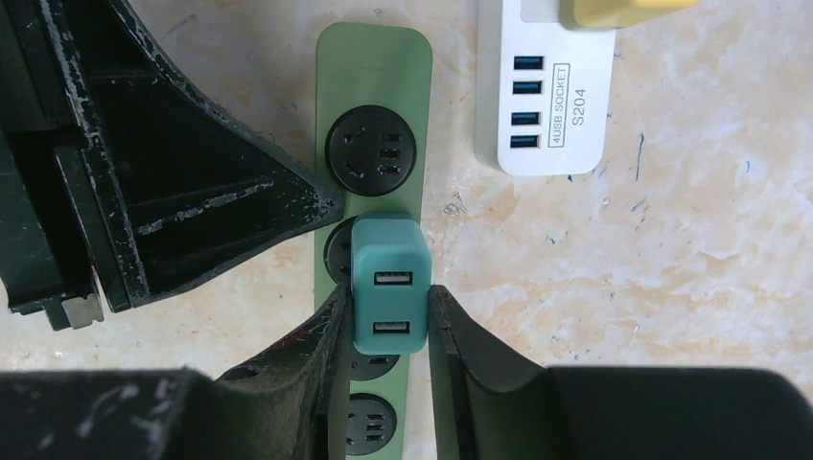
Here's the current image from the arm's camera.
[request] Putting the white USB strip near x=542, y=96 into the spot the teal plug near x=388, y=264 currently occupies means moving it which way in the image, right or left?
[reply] left
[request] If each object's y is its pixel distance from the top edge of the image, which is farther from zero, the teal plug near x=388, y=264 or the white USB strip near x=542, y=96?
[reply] the teal plug
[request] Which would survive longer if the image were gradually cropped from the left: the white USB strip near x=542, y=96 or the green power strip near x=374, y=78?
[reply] the white USB strip
